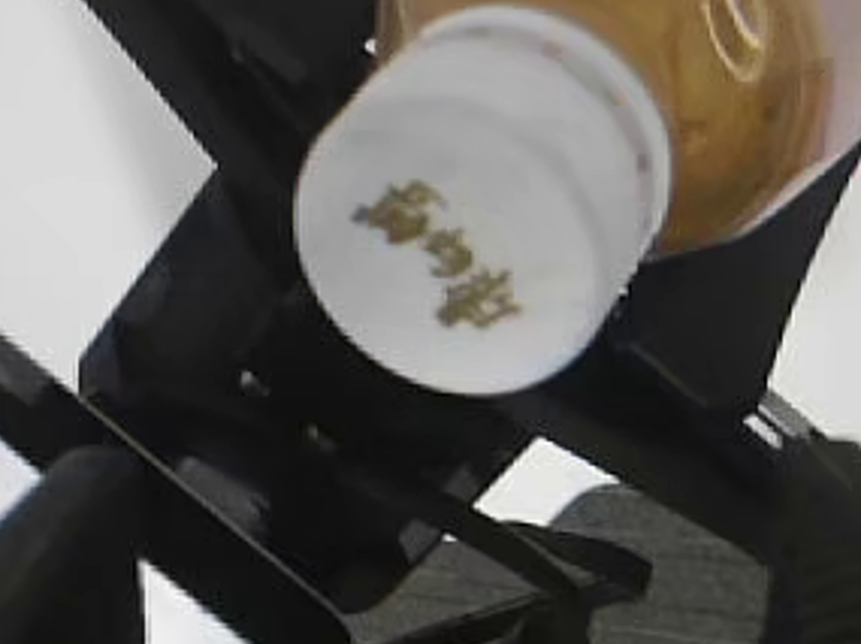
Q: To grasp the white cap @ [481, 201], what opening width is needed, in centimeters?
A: 3.9 cm
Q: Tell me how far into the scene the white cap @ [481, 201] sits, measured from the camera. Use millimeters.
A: 139 mm
